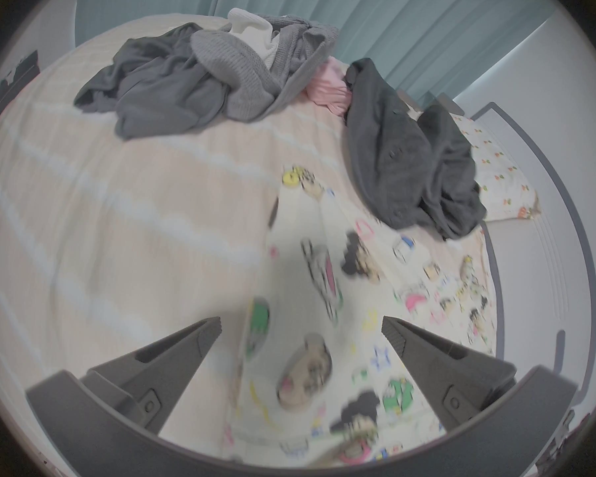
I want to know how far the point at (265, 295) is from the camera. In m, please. ~0.109m
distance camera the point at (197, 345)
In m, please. ~0.069m
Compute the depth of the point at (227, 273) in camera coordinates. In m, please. ~0.114m
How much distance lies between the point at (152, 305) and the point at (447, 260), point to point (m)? ~0.410m
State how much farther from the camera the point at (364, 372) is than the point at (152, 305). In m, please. ~0.033m
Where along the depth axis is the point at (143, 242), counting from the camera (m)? ~0.096m
